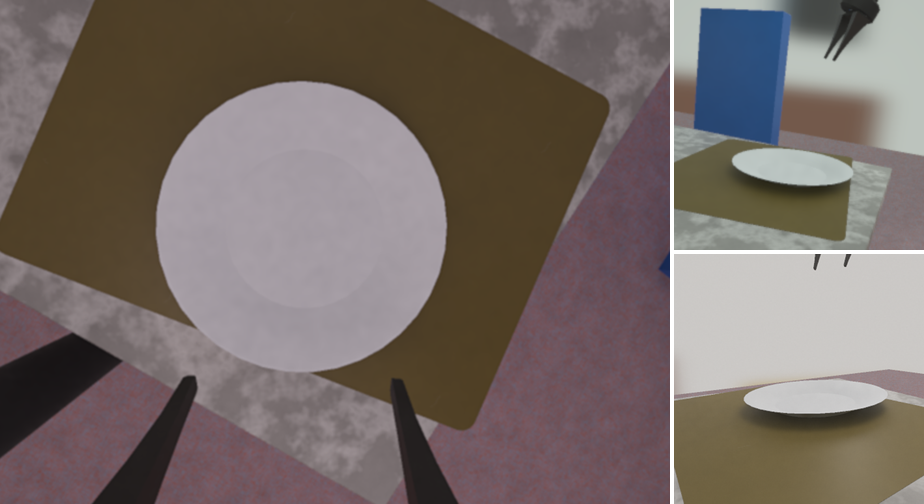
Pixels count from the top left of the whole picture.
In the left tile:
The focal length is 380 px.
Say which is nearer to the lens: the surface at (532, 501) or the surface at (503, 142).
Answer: surface at (503, 142)
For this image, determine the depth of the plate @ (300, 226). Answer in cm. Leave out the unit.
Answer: 37.2
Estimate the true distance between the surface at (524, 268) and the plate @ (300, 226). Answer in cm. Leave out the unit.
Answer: 24.0
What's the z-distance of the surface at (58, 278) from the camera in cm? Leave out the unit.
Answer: 35.3
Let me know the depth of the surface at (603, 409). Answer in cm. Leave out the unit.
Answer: 131.8
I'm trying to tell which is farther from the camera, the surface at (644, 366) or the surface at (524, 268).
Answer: surface at (644, 366)
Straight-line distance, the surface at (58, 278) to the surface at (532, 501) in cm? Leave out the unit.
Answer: 156.1
